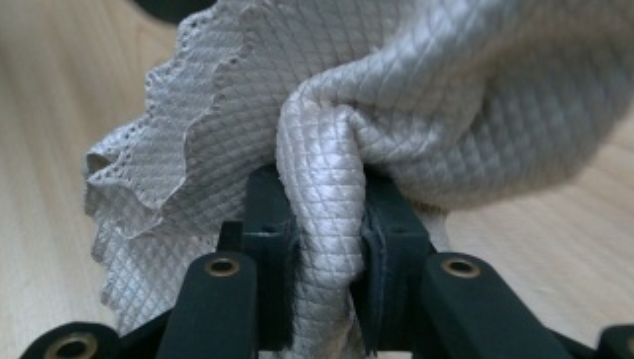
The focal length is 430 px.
**what is distance of the surface at x=544, y=241 to the camera**
I'd estimate 15.2 cm.

**Depth order question: does the surface at x=182, y=10 come after the surface at x=141, y=52 going away from the camera? Yes or no?**
No

**Work out how far the surface at x=494, y=227 is from the camera's viewpoint.**
About 15.6 cm from the camera.

**camera to the surface at x=230, y=162 distance pls**
I'd say 9.1 cm.

**Looking at this photo, what's the depth of the surface at x=587, y=123?**
It's about 7.1 cm away.

**How much distance separates the camera from the surface at x=283, y=308?**
Depth: 7.6 cm.

